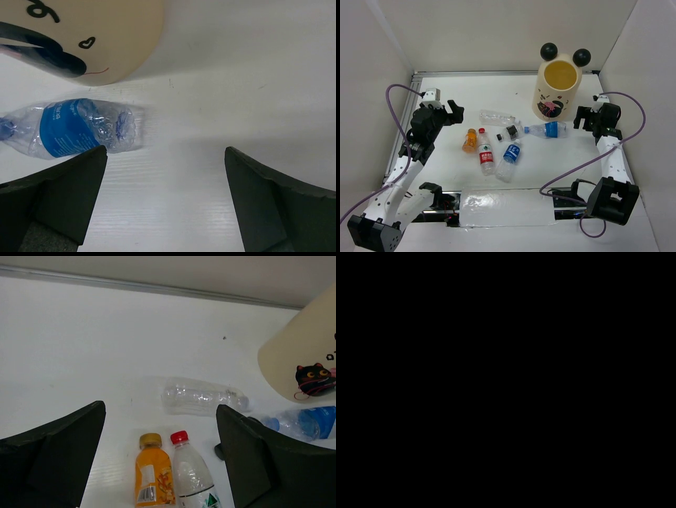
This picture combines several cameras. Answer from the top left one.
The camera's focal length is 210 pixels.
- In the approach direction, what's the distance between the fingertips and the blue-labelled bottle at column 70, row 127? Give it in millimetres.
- 66 mm
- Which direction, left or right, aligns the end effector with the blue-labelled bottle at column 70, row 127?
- Left
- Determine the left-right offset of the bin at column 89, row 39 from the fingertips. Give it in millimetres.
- Left by 65 mm
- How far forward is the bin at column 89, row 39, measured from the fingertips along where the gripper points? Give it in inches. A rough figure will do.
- 3 in
